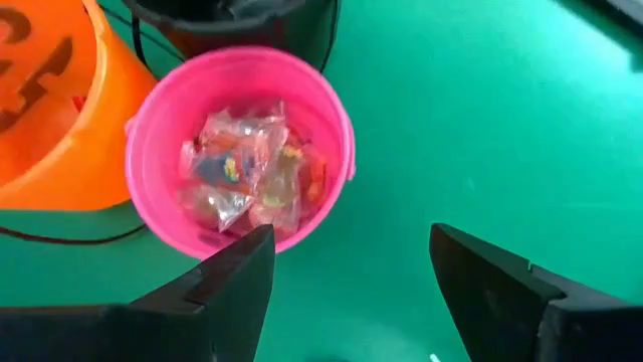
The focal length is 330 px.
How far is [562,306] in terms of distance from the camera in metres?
0.057

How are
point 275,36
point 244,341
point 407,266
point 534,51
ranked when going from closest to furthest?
1. point 244,341
2. point 275,36
3. point 407,266
4. point 534,51

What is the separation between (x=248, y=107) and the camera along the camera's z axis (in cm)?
26.5

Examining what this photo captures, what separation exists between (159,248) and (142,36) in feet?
0.787

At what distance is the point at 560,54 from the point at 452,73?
4.63 inches

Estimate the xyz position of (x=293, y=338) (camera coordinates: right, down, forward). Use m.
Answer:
(-0.030, 0.141, 0.293)

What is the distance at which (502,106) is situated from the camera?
13.18 inches

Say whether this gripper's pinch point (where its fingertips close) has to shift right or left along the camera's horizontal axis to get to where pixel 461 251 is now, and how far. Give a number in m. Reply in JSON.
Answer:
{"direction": "right", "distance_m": 0.025}

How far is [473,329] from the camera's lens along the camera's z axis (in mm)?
82

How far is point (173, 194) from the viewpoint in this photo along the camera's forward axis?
0.240 metres

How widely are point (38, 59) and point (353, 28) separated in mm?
306

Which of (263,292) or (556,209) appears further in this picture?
(556,209)

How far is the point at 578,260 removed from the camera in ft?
0.982

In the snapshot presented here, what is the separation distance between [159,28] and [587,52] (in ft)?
1.348

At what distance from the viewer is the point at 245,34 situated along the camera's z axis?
21.2 cm

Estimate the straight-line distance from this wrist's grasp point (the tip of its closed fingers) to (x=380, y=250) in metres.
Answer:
0.208

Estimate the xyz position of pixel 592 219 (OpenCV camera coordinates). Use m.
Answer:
(0.252, 0.036, 0.307)

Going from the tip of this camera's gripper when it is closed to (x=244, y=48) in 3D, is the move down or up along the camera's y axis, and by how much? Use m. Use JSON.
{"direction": "up", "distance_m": 0.110}

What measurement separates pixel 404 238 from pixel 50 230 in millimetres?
351

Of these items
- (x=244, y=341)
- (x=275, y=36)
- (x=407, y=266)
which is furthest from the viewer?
(x=407, y=266)

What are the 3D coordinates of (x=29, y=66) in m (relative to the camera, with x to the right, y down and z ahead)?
(-0.273, -0.106, 0.296)

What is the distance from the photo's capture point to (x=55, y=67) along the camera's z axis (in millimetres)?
310

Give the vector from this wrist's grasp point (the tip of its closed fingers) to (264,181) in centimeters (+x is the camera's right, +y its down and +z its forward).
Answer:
(-5.6, -1.9, 12.9)

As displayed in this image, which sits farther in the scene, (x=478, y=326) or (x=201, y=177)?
(x=201, y=177)

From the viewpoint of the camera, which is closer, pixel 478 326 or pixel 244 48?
pixel 478 326

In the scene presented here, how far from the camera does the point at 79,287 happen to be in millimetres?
310

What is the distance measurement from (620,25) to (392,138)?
27.8 centimetres
